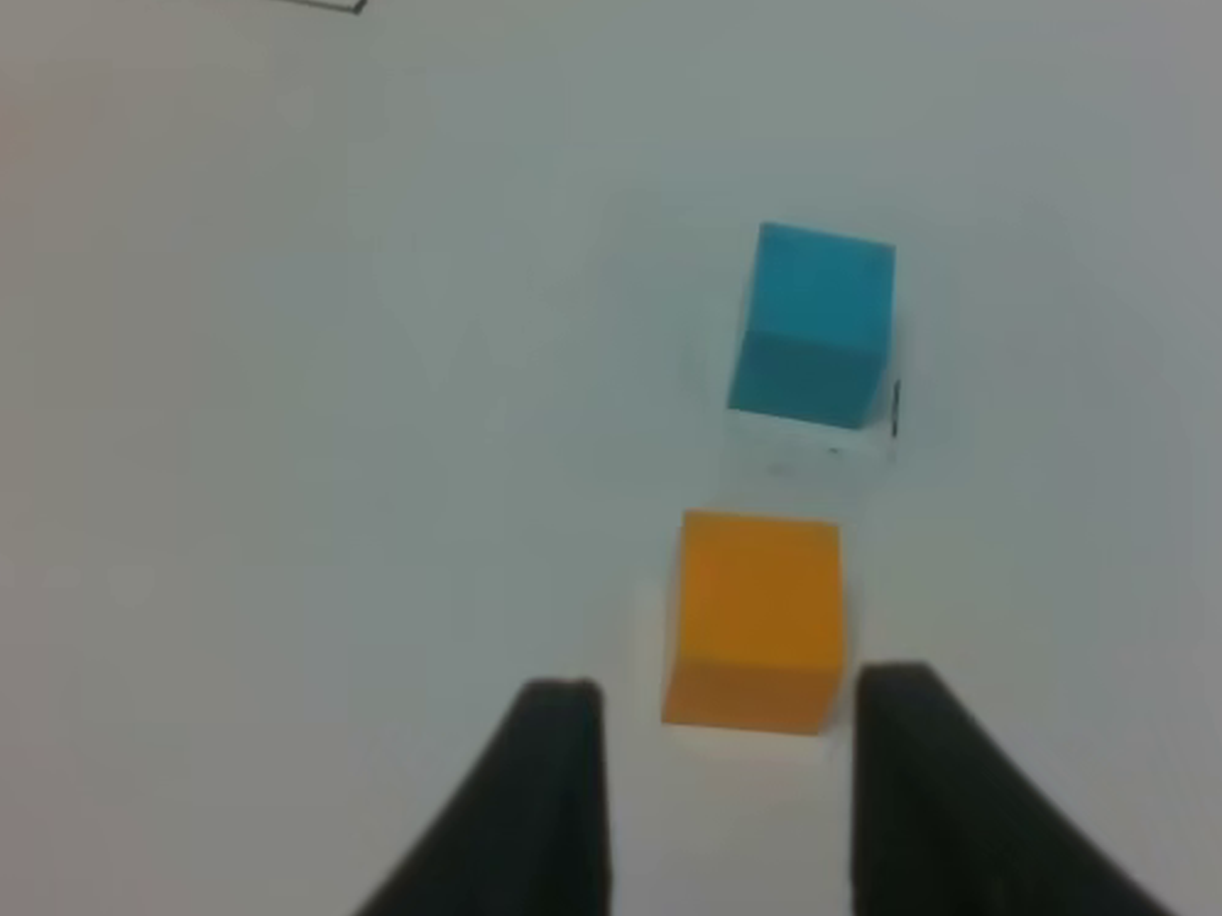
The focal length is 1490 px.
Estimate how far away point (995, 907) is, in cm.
8.3
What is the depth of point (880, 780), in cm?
10.3
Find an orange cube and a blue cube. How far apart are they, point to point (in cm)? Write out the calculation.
Orange cube: pixel (755, 620), depth ≈ 35.0 cm
Blue cube: pixel (819, 326), depth ≈ 41.1 cm
Difference in the image plane ≈ 7.4 cm
Depth difference = 41.1 − 35.0 = 6.1 cm
Distance = √(difference in the image plane² + depth difference²) = √(7.4² + 6.1²) = 9.6 cm
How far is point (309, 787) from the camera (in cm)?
35.4
